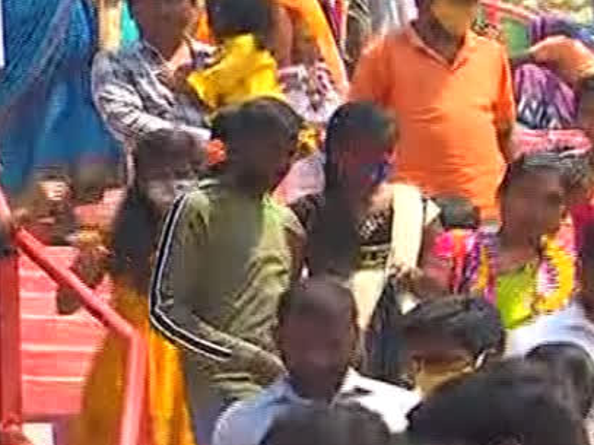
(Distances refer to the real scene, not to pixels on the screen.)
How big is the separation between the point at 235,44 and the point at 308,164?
0.55m

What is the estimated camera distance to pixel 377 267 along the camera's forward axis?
837cm

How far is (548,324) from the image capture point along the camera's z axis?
7363mm

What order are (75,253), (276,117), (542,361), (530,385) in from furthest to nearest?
(75,253) → (276,117) → (542,361) → (530,385)

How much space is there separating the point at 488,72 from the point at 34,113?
1919 millimetres

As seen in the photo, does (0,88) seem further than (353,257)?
Yes

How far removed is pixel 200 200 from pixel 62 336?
2.26 meters

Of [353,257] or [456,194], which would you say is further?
[456,194]

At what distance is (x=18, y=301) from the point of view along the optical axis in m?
9.23

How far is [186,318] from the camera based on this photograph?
8.05 m

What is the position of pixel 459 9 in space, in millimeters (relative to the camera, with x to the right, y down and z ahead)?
(508, -669, 10091)

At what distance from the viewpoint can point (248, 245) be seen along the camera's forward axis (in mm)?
8131

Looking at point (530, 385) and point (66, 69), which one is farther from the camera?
point (66, 69)

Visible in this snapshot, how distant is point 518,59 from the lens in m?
12.6

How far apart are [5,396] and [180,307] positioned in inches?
43.0

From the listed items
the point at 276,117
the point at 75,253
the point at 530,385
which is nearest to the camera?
the point at 530,385

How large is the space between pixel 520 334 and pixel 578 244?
1586 millimetres

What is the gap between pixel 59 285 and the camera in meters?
8.60

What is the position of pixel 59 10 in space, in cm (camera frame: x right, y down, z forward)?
(-83, -74, 1128)

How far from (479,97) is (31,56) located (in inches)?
76.5

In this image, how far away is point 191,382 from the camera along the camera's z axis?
8.24 m

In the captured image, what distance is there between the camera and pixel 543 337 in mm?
7282

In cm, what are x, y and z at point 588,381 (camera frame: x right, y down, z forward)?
(60, 33, 664)
